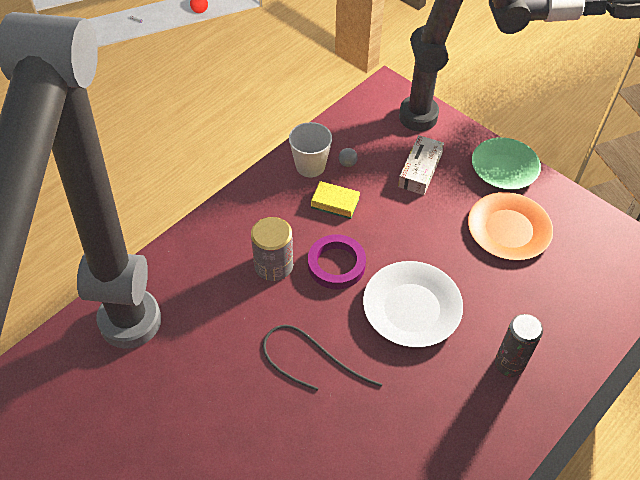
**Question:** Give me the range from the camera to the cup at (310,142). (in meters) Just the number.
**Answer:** 1.57

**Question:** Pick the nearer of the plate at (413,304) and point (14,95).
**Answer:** point (14,95)

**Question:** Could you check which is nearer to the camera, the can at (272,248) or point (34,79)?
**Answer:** point (34,79)

